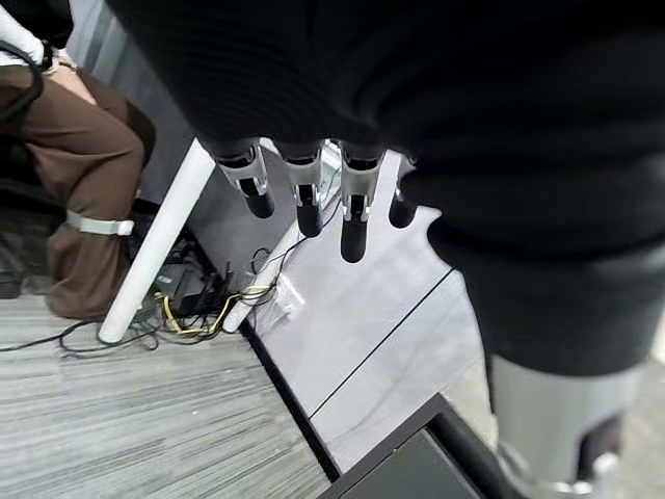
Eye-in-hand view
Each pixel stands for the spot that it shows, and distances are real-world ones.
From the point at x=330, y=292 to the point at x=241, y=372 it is 14 in.
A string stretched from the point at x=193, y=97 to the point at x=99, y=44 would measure 47 in.
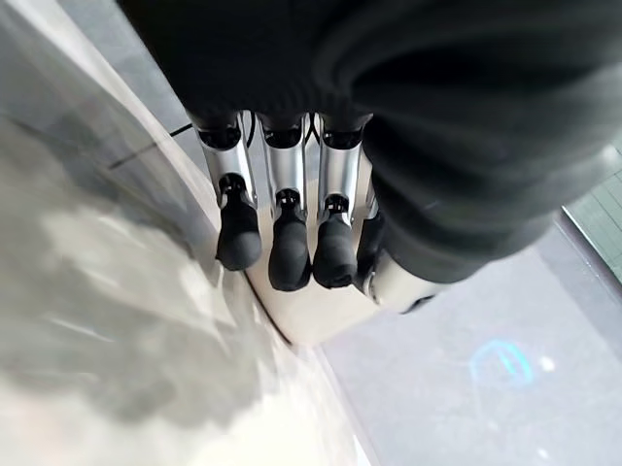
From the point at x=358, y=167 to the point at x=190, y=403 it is 3 in.
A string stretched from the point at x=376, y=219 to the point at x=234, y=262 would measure 2 in.
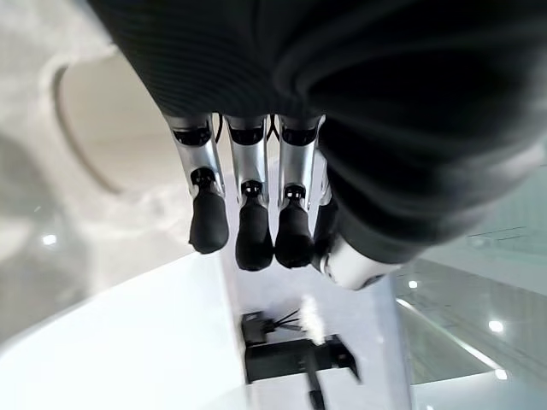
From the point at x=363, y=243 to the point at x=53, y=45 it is 9 in.
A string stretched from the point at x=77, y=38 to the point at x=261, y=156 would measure 7 in.
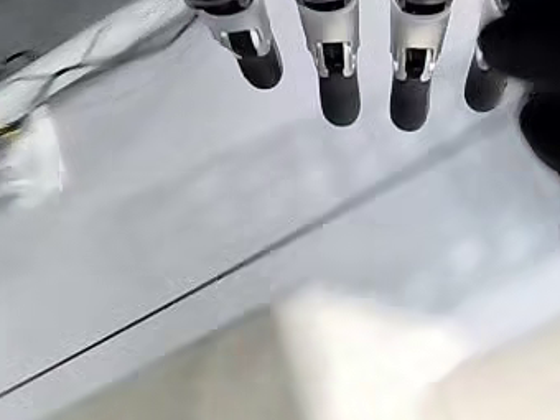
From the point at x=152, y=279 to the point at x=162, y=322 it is 2 in.
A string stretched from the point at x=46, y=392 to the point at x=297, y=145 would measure 18 in.
